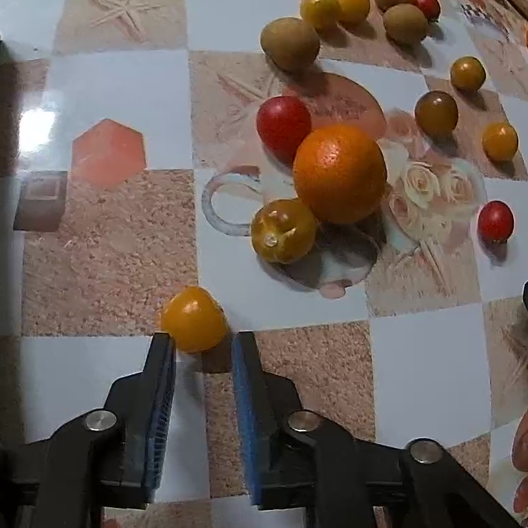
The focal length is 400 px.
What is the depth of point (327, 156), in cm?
12.9
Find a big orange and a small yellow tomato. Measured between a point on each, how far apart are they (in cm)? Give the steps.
Big orange: pixel (339, 173), depth ≈ 12.8 cm
Small yellow tomato: pixel (194, 319), depth ≈ 12.4 cm
Offset in the image plane ≈ 6.8 cm
Depth offset = 12.8 − 12.4 = 0.4 cm
Straight-line distance = √(offset in the image plane² + depth offset²) = √(6.8² + 0.4²) = 6.8 cm
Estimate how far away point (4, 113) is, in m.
0.156
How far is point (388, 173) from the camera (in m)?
0.165
